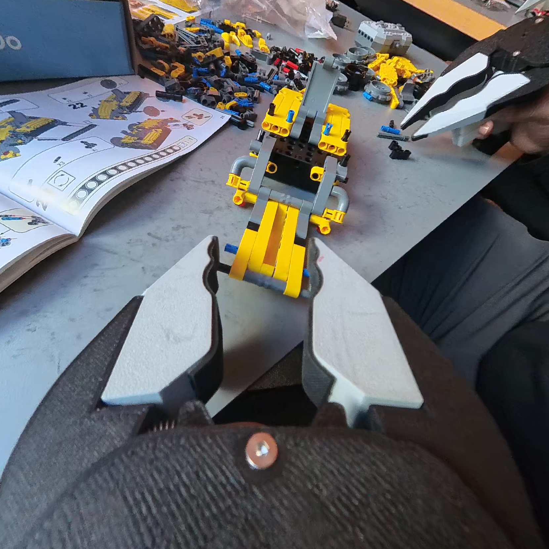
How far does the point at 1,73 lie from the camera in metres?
0.19

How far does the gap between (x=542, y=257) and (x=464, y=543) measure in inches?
16.28

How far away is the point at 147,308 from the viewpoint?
86 mm

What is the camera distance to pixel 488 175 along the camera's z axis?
327 mm

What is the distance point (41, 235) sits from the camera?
13.3 centimetres

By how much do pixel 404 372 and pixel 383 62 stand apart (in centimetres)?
53.5

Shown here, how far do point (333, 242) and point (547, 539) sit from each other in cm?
19.7

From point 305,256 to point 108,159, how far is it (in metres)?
0.14

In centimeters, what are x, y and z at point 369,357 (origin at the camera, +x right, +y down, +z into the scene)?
(2.5, 2.2, 7.4)

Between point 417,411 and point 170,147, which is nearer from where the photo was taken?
point 417,411

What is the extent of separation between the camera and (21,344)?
0.389 feet

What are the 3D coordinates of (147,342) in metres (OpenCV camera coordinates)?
(-0.036, 0.019, 0.075)

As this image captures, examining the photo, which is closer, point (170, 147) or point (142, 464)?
point (142, 464)

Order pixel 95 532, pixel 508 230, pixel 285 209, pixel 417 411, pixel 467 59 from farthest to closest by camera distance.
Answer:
1. pixel 508 230
2. pixel 467 59
3. pixel 285 209
4. pixel 417 411
5. pixel 95 532

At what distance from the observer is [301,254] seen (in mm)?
163

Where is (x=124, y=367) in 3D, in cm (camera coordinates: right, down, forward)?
(-3.9, 2.4, 6.8)

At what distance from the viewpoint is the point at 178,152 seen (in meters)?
0.21

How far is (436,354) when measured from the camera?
2.96 inches

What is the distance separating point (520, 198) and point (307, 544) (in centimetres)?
113.5

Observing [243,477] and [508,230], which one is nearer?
[243,477]

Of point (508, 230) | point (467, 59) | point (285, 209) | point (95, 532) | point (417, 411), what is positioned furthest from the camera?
point (508, 230)

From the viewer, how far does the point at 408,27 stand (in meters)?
0.60

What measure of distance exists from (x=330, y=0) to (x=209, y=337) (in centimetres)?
82.0
